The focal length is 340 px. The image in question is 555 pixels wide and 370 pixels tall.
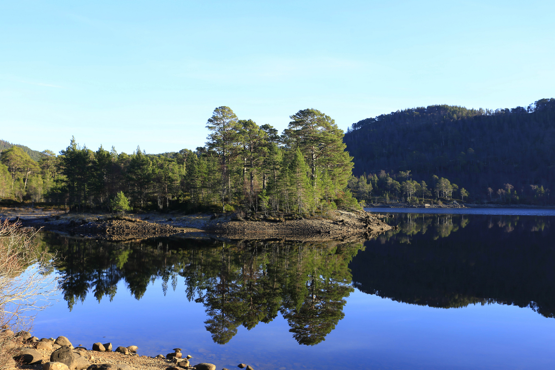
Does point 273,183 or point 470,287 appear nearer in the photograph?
point 470,287

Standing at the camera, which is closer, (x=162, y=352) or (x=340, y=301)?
(x=162, y=352)

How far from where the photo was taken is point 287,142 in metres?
69.9

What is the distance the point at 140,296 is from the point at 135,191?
54.6 metres

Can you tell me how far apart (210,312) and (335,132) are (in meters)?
58.4

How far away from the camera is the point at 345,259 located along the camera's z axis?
3241cm

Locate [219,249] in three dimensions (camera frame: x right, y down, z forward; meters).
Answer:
(-6.34, 7.05, 37.56)

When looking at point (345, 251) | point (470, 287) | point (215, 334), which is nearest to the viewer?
point (215, 334)

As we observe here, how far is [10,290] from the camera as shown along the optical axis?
10016 mm

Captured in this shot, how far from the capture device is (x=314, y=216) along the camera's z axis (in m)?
59.2

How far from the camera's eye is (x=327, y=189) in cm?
6425

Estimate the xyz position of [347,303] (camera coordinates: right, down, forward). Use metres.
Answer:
(4.07, 6.87, 19.95)

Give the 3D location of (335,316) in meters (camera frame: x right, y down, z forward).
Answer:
(2.99, 6.74, 17.59)

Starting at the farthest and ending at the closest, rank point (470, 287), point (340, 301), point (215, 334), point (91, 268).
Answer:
point (91, 268) → point (470, 287) → point (340, 301) → point (215, 334)

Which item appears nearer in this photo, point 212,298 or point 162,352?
point 162,352

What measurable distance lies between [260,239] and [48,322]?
103ft

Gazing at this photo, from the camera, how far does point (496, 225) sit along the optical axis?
71.1m

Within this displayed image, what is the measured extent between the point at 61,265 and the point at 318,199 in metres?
42.5

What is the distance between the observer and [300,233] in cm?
5419

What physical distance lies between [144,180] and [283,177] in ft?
106

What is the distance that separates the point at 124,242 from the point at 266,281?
2898 centimetres

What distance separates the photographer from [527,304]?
2020 cm

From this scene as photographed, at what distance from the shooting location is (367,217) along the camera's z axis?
67.3 metres
